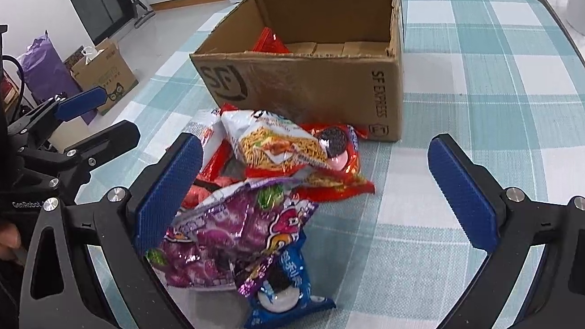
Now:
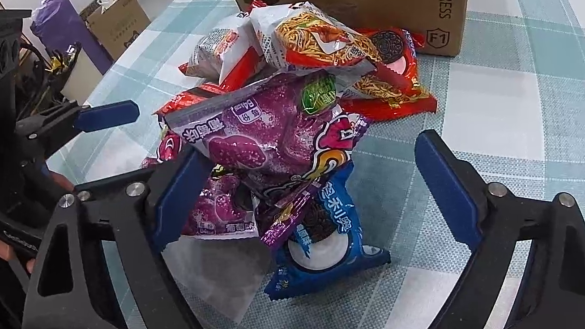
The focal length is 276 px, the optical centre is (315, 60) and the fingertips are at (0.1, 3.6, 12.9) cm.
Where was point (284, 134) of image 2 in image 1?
[246, 227]
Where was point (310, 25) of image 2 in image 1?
[264, 143]
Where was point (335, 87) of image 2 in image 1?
[283, 188]
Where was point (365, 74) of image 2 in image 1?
[310, 174]
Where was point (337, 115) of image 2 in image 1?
[286, 207]
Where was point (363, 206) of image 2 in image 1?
[314, 266]
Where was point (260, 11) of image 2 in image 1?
[229, 115]
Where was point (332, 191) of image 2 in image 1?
[288, 258]
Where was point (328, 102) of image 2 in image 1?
[278, 200]
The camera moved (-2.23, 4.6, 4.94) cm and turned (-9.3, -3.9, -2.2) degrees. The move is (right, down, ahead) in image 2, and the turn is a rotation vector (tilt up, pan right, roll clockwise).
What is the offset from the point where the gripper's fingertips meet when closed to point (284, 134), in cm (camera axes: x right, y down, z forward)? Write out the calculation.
Same point in image 1: (246, 227)
Lens distortion: too large to triangulate
Estimated depth ~ 11.3 cm
Right of the camera ~ -1.3 cm
Down from the camera ~ 3.2 cm
From the fingertips = (right, down, depth) - fingertips = (-1.3, 3.2, 11.3) - (0.1, 3.6, 12.9) = (-1.4, -0.4, -1.6) cm
Is that point where the fingertips would close? yes
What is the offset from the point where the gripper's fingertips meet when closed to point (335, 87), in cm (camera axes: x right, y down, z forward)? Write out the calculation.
Same point in image 1: (283, 188)
Lens distortion: too large to triangulate
Estimated depth ~ 14.3 cm
Right of the camera = (x - centre x) * depth / focal length = (335 - 315) * 14.3 / 276 = 1.0 cm
Down from the camera = (y - centre y) * depth / focal length = (87 - 60) * 14.3 / 276 = 1.4 cm
From the fingertips = (right, down, depth) - fingertips = (1.0, 1.4, 14.3) - (0.1, 3.6, 12.9) = (0.9, -2.2, 1.4) cm
Is that point where the fingertips would close? no
